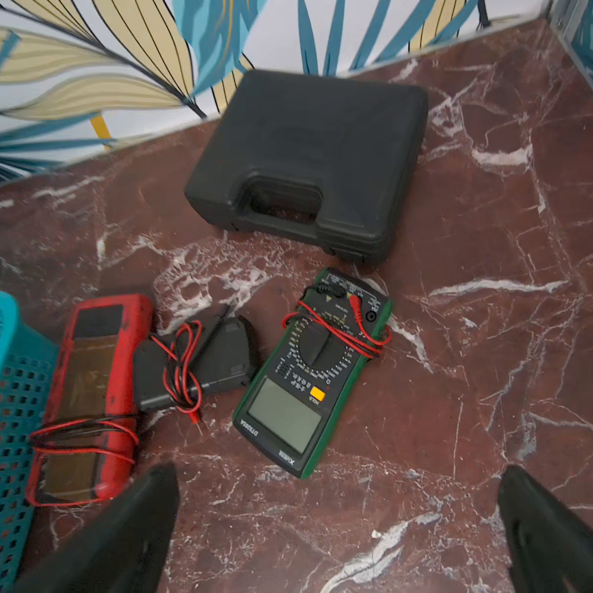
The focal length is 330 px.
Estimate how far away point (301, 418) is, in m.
0.297
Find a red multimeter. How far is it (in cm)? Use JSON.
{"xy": [85, 441], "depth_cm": 30.7}
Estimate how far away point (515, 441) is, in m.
0.286
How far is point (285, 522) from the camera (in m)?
0.296
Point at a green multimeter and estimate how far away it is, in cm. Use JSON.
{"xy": [286, 416], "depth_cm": 30.1}
